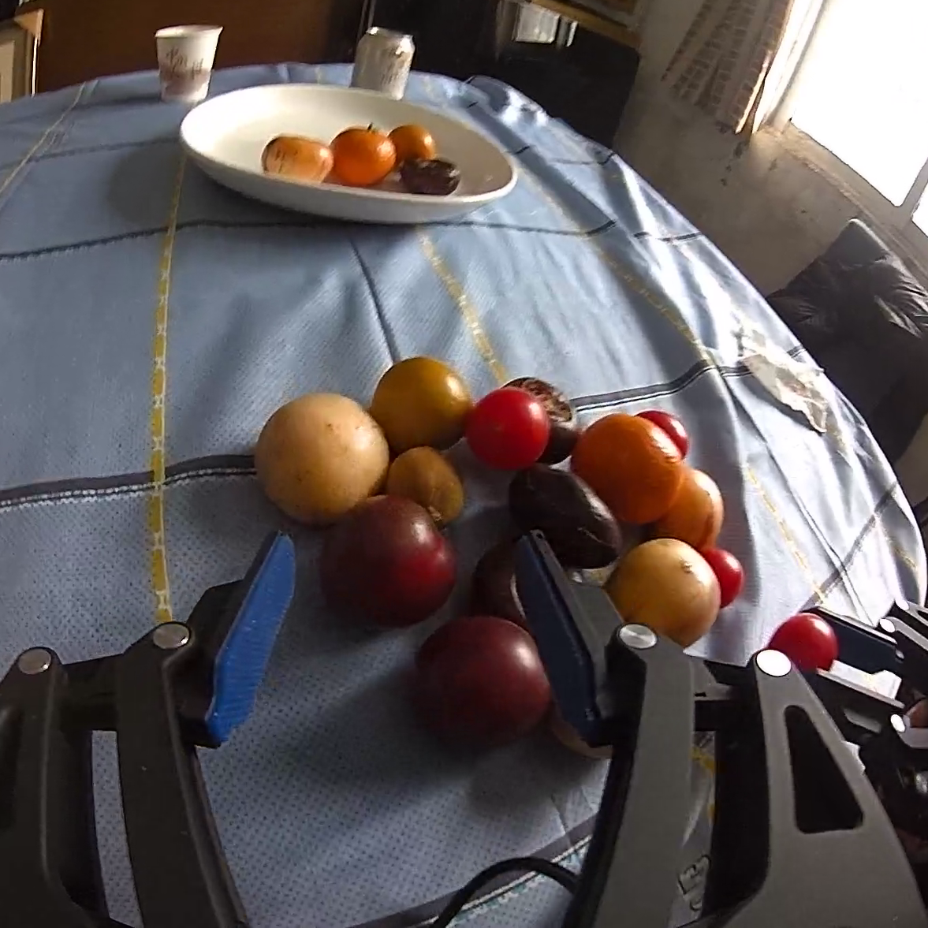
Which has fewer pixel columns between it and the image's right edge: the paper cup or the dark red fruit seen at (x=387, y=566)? the dark red fruit
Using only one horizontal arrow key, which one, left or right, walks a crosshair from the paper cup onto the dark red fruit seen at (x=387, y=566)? right
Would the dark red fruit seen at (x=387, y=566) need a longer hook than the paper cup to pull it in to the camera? no
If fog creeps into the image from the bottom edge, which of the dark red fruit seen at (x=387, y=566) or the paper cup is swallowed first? the dark red fruit
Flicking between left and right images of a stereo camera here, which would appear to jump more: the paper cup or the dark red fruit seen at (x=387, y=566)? the dark red fruit
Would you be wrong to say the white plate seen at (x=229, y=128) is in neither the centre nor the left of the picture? yes
